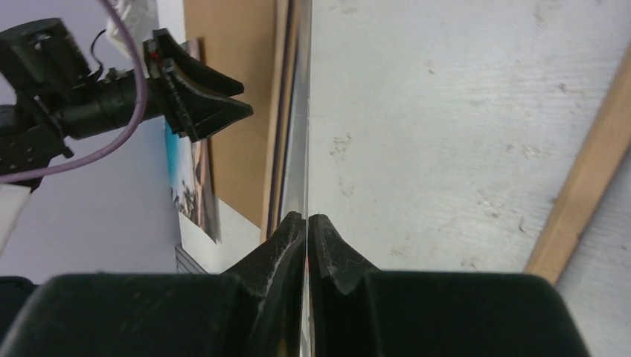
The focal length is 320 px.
Prompt: The surface at (x=481, y=240) is how far from the camera (mm)? Digits only.
Response: 257

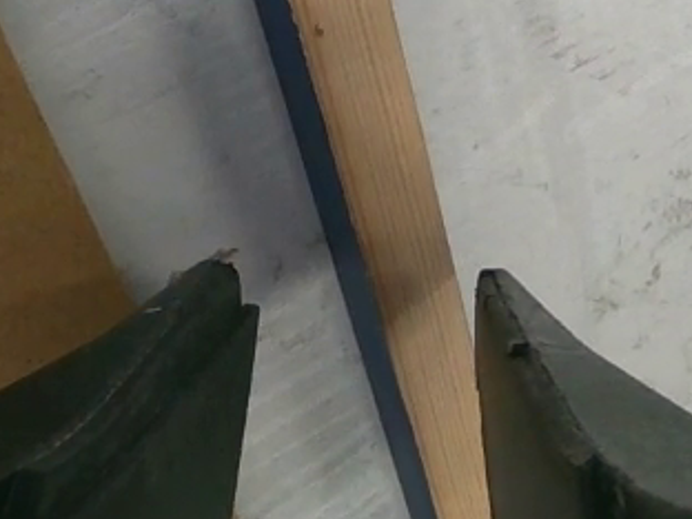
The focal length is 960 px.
Prompt: The surface at (x=229, y=23) is how far from the camera (mm)? Digits only.
Response: 148

